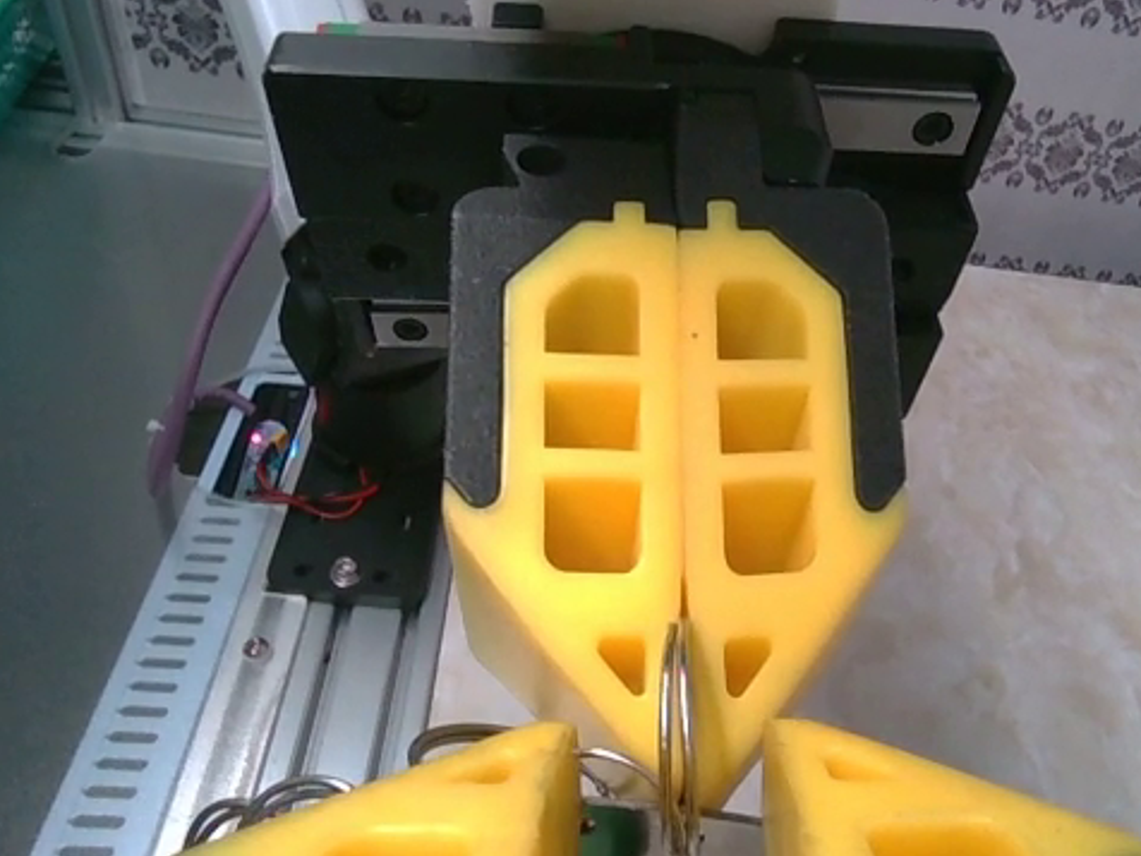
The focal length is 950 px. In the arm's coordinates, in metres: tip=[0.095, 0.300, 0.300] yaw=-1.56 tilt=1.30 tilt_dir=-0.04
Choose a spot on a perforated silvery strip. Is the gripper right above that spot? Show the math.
Perforated silvery strip: pixel (89, 850)
Spot straight below the gripper: (675, 766)
Gap right in the picture ≈ -0.163 m
Gap up in the picture ≈ 0.102 m, ignoring height (the point only appears below the landing spot because of the viewpoint)
Picture right, in the arm's axes = (cos(yaw), sin(yaw)) = (cos(-1.56), sin(-1.56)) = (0.011, -1.000)
Picture up, in the arm's axes = (-sin(yaw), cos(yaw)) = (1.000, 0.011)
Move = gap right × picture right + gap up × picture up = -0.163 × (0.011, -1.000) + 0.102 × (1.000, 0.011) = (0.100, 0.164) m
Goal = tip + move = (0.095, 0.300) + (0.100, 0.164) = (0.195, 0.464) m
Distance to move = √(0.100² + 0.164²) = 0.192 m
Lined up (within 0.02 m)? 0.192 ≥ 0.02, so no
